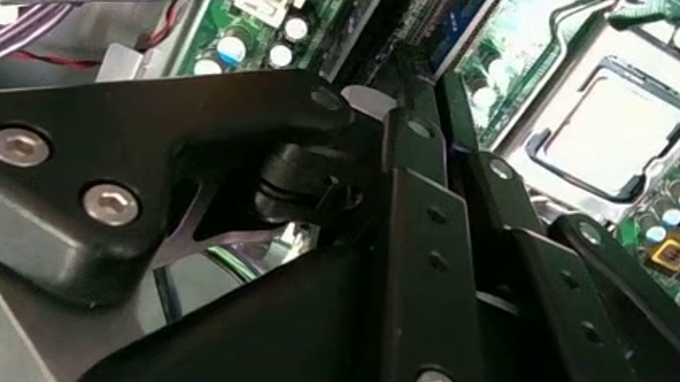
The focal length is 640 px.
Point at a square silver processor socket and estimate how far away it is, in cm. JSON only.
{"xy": [626, 103], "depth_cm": 18.1}
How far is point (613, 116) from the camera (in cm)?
18.3
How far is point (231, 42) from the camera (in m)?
0.172
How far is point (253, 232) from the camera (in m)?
0.114
